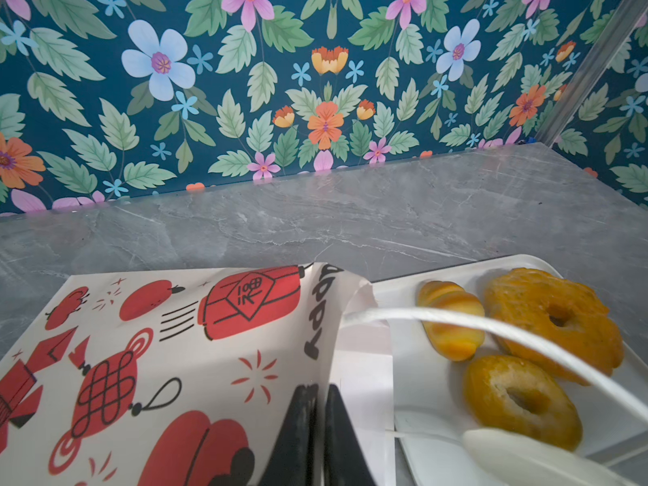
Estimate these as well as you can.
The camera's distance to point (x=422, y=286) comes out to thirty-six centimetres.
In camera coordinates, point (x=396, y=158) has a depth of sixty-one centimetres.
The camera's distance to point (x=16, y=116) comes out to thirty-five centimetres.
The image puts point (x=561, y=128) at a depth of sixty-eight centimetres.
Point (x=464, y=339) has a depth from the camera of twenty-nine centimetres.
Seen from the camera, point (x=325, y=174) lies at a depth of fifty-three centimetres.
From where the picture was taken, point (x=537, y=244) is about forty-five centimetres away.
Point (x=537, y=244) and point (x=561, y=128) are forty-two centimetres apart.
